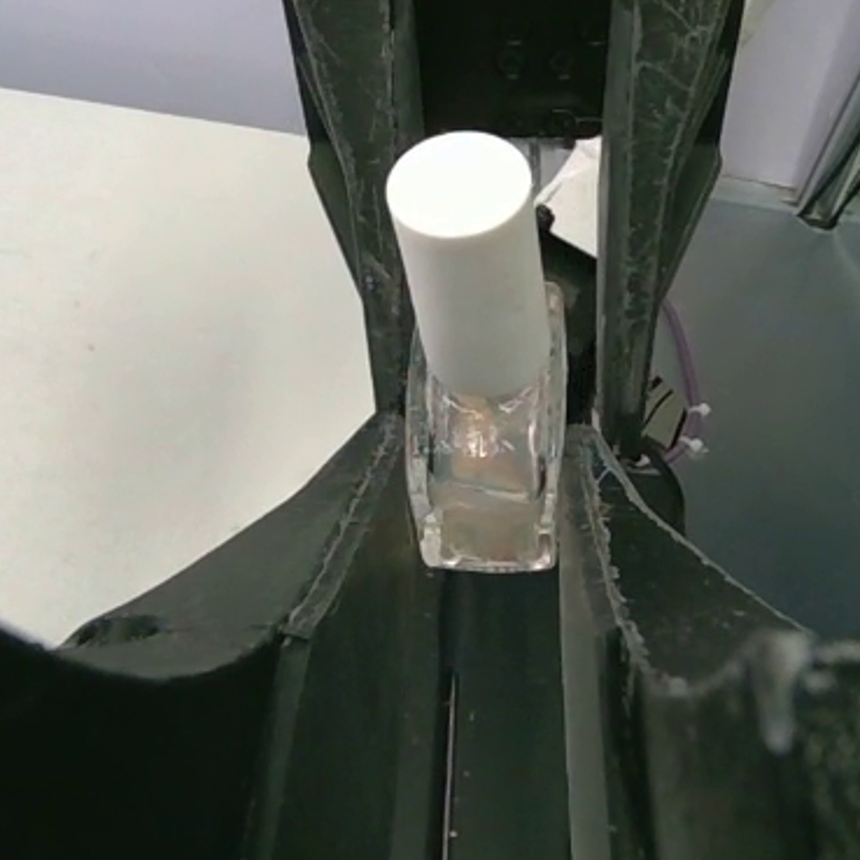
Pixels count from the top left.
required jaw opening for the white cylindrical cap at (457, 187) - 15mm
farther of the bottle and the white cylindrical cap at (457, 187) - the bottle
